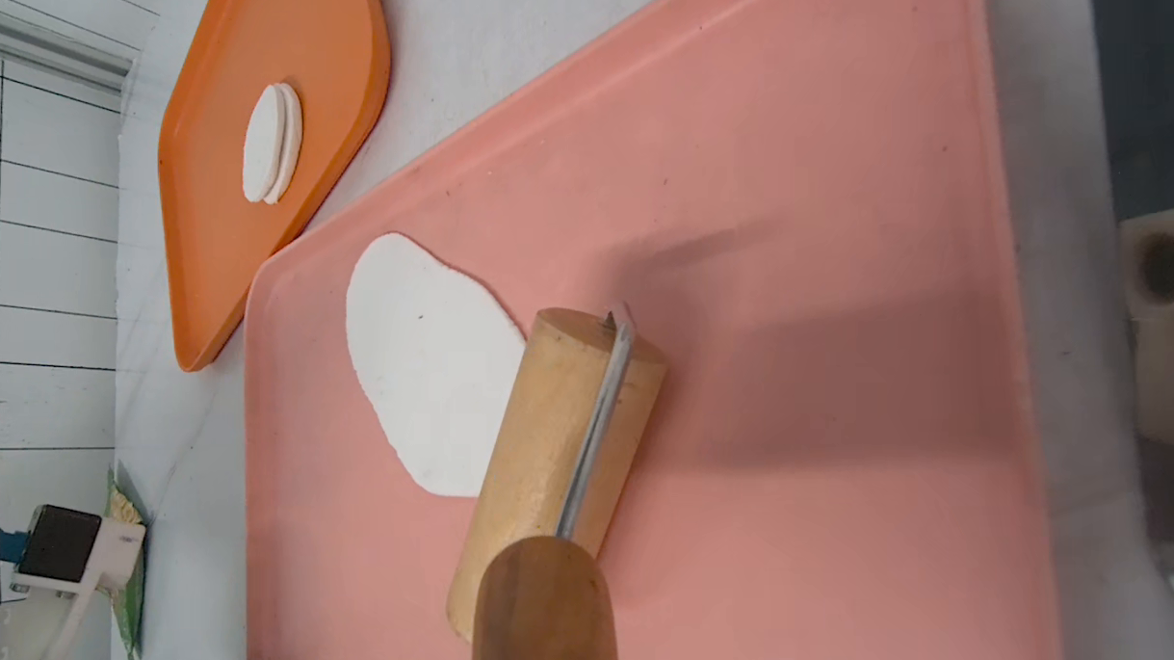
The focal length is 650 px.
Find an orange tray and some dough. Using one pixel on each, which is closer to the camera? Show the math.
Orange tray: at (293, 22), depth ≈ 37.5 cm
Dough: at (434, 339), depth ≈ 26.8 cm
Compare the depths: 26.8 < 37.5
Closer: dough
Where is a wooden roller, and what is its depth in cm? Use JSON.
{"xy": [569, 343], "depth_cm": 16.7}
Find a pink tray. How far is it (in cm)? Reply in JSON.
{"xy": [748, 171], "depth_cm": 17.4}
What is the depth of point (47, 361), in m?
0.67
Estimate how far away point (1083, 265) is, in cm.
12.5
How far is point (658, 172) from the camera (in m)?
0.20
